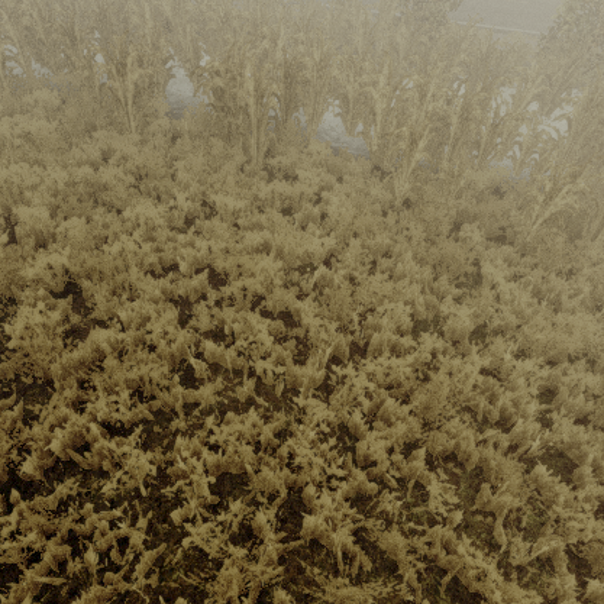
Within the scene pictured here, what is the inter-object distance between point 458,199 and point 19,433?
22.6ft

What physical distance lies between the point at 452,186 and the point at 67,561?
6.90 metres

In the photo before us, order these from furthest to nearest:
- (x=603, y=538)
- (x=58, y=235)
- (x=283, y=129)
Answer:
1. (x=283, y=129)
2. (x=58, y=235)
3. (x=603, y=538)

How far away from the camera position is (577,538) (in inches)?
172

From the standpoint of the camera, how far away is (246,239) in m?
6.77

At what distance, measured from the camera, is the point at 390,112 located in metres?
8.36

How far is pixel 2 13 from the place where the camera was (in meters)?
9.08

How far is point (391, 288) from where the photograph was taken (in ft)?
20.0

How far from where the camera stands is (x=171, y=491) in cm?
461

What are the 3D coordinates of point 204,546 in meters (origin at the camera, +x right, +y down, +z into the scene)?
(-0.82, 2.03, 4.09)

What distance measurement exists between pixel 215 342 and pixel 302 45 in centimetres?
743

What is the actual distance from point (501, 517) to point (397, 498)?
37.1 inches

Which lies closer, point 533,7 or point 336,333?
point 336,333

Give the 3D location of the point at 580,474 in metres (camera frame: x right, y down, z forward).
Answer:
(2.82, 1.72, 5.00)

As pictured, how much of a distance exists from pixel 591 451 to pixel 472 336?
1798 millimetres

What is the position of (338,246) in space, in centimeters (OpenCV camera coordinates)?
(54, -85, 692)

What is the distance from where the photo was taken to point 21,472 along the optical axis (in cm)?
428

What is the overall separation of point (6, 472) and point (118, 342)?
1.65 metres

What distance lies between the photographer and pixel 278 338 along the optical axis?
19.5ft

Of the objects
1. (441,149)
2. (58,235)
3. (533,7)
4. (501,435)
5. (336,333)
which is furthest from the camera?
(533,7)

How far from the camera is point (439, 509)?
4498 millimetres

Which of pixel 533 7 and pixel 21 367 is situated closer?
pixel 21 367

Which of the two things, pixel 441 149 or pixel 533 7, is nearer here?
pixel 441 149
